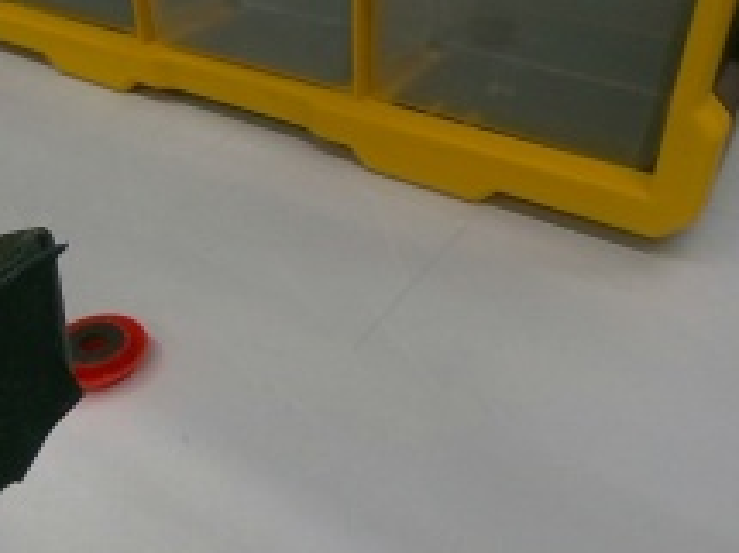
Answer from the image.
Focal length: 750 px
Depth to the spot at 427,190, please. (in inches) 11.5
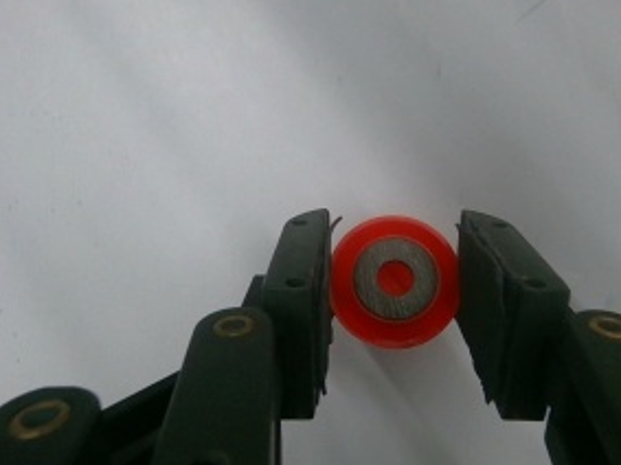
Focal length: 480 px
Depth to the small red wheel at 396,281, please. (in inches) 3.6
